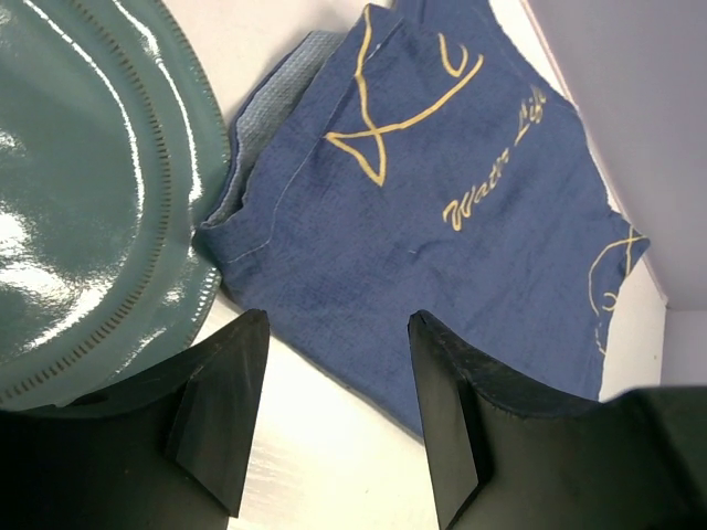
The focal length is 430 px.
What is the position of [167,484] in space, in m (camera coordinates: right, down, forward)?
(-0.033, 0.037, 0.074)

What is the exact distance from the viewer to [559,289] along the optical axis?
1.531 feet

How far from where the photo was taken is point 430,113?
289 mm

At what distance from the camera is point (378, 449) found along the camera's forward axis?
272 millimetres

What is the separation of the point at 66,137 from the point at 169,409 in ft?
0.448

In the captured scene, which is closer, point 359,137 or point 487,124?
point 359,137

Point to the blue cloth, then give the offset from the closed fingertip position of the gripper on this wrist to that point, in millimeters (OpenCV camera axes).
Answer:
[442,221], offset (70, -54, 176)

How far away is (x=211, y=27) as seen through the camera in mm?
217

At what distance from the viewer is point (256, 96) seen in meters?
0.228

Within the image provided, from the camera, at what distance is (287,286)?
0.230m

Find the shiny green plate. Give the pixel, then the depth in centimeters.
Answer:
(88, 199), 16.4 centimeters

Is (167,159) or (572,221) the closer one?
(167,159)

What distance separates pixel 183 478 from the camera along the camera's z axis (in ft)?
0.264

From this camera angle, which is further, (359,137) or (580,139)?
(580,139)

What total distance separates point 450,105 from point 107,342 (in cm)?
25.4

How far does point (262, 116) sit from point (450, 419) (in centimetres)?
18.9

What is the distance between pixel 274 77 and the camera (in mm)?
233

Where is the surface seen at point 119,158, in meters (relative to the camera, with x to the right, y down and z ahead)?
(-0.095, -0.045, 0.172)

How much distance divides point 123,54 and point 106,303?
0.100 metres
